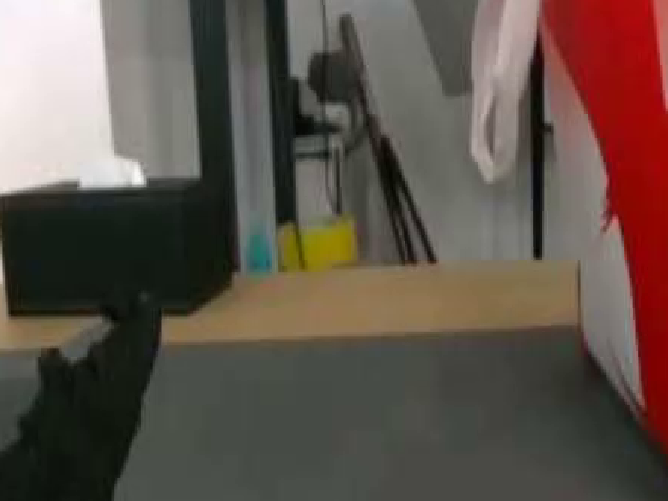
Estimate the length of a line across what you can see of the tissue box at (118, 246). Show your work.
Physical span ≈ 22.3 cm
Edges: (2, 248), (233, 246)
Span in pixels = sqrt((233 - 2)^2 + (248 - 246)^2) = 231 px
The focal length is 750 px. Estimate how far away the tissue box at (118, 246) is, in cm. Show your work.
Depth = focal length * physical span / span in pixels = 750 * 22.3 / 231 = 72.4 cm
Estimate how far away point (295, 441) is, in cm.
45.0
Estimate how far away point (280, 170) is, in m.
1.226
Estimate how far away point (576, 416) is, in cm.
46.3
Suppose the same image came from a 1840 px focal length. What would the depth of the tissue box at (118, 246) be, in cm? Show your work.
Depth = focal length * physical span / span in pixels = 1840 * 22.3 / 231 = 177.6 cm
